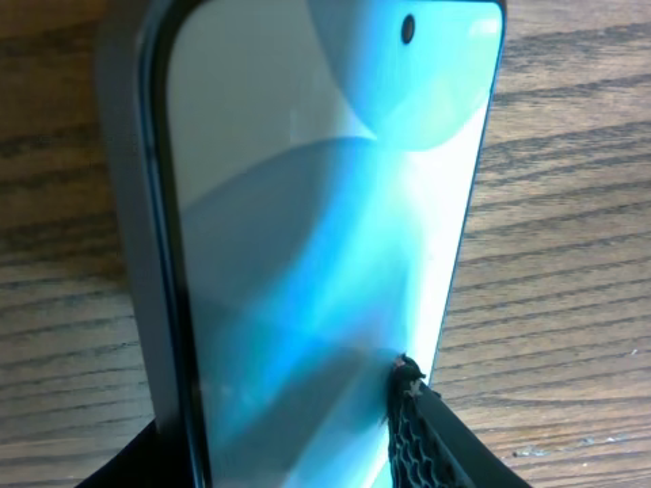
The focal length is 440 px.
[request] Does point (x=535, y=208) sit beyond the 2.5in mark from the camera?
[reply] yes
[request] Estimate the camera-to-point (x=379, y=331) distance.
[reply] 3.7in
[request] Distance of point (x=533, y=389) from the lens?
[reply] 5.7in
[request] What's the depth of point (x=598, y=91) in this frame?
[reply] 3.9in
